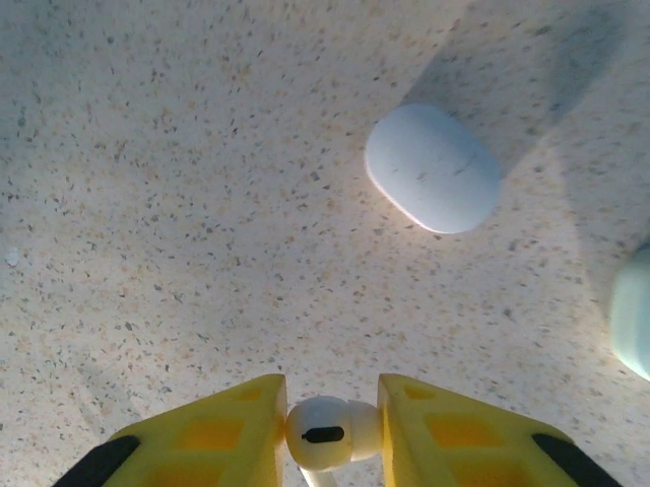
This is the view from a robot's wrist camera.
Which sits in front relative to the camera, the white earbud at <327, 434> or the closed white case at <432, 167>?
white earbud
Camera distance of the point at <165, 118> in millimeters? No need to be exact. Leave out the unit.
195
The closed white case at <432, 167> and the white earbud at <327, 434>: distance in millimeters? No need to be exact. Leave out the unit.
112
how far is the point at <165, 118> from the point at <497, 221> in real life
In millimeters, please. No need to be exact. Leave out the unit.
167
